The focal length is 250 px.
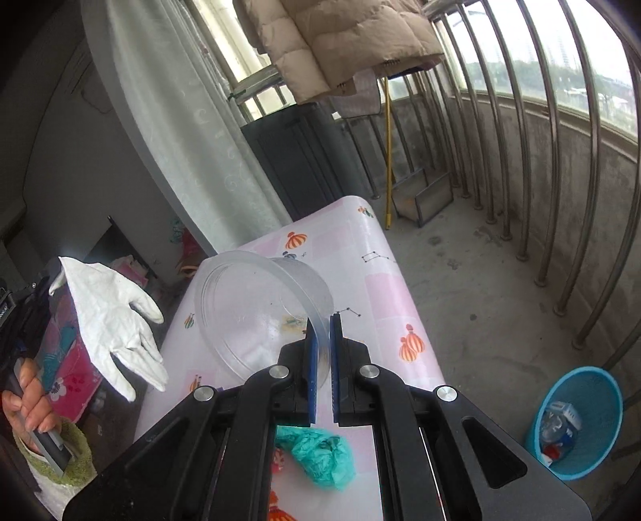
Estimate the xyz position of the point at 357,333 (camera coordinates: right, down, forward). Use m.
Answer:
(0.041, 0.091, 0.316)

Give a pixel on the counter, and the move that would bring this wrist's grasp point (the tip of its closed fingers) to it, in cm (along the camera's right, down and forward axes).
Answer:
(385,281), offset (8.9, -1.0, 24.4)

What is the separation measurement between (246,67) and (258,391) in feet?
7.848

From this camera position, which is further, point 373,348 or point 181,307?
point 181,307

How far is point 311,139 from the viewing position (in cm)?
87.6

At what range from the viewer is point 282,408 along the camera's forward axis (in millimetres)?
63

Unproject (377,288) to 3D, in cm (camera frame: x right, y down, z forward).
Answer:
(7.6, 3.7, 36.4)

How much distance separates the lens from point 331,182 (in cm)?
98.6

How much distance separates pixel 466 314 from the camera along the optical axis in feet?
2.377

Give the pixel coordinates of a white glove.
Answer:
(108, 321)

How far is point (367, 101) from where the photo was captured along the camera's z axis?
1.059m

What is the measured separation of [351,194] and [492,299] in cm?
69.7

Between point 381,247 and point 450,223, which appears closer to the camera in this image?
point 381,247

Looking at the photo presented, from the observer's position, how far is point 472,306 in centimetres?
73.2

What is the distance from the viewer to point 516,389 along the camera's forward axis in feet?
1.515

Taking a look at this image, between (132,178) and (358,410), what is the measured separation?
2277 mm

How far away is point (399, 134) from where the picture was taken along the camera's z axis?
133.0 cm

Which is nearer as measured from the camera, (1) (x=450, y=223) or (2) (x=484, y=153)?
(2) (x=484, y=153)

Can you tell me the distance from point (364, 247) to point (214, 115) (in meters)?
0.777

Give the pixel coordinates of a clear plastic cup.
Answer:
(257, 313)
